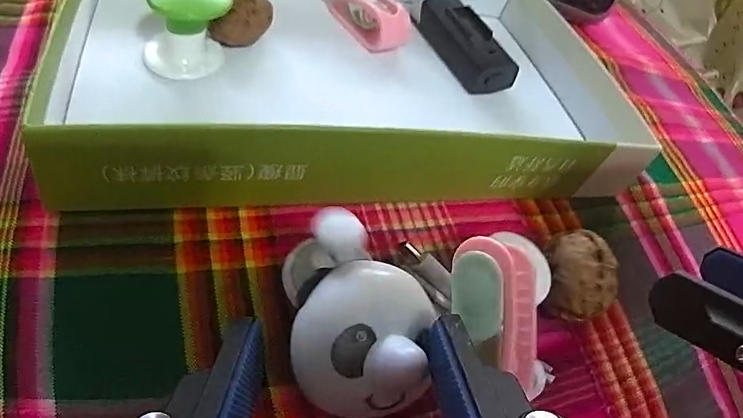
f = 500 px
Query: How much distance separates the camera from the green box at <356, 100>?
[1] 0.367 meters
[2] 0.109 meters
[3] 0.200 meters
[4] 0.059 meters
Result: 3
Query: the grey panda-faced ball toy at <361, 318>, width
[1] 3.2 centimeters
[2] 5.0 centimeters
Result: 1
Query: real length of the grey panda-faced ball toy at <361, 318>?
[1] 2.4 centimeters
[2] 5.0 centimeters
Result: 2
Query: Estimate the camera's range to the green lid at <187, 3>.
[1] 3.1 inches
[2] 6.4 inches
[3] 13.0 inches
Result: 2
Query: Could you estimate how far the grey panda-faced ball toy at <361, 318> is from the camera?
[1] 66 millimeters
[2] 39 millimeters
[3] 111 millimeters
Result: 3
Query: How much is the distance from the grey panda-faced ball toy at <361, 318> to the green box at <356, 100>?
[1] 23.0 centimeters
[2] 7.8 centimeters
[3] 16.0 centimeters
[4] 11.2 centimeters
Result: 4
